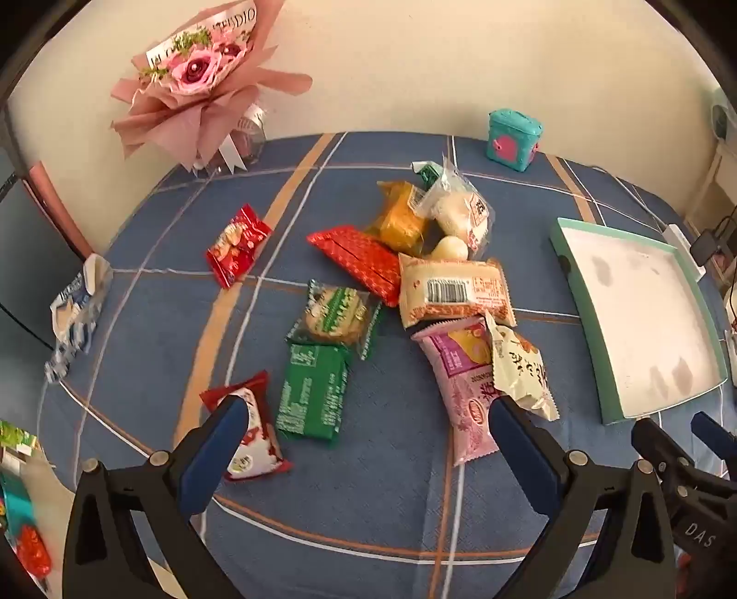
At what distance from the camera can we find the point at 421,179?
343mm

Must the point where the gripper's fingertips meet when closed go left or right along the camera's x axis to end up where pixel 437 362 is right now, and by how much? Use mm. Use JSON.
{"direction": "right", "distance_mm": 49}

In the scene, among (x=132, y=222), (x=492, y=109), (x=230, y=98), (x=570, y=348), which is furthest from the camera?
(x=132, y=222)

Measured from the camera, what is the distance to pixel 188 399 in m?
0.214

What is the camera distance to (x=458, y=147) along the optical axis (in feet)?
1.293

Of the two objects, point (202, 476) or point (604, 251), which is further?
point (604, 251)

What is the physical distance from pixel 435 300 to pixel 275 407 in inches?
5.87

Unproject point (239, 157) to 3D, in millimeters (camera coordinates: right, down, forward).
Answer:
(-213, -265, 383)

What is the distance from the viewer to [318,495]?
0.559 ft

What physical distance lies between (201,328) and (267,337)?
0.080 meters

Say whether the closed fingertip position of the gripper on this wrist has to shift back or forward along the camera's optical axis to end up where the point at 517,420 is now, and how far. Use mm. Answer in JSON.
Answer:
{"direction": "back", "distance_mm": 48}

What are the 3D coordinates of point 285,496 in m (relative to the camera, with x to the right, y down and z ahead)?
(-0.059, 0.130, 0.170)

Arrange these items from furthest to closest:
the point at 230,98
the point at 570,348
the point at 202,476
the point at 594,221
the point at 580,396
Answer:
the point at 594,221, the point at 230,98, the point at 570,348, the point at 580,396, the point at 202,476

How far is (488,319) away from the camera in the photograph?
181 mm

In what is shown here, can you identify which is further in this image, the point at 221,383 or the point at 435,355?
the point at 221,383

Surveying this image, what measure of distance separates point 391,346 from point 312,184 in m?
0.264

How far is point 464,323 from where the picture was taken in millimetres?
211

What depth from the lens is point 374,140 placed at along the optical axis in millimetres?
423

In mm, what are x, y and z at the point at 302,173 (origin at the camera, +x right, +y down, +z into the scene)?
(-96, -214, 379)

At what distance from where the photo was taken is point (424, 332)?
0.201 meters

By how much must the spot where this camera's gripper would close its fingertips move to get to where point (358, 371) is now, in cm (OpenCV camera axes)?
(-0.7, 0.8, 8.9)

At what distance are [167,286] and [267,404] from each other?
0.219 m

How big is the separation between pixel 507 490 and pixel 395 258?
223 mm

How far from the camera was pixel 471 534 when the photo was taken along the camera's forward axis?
0.144m

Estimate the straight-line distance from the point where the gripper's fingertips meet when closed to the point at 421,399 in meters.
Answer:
0.088

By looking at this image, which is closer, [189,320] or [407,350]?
[407,350]

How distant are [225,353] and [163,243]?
0.255 meters
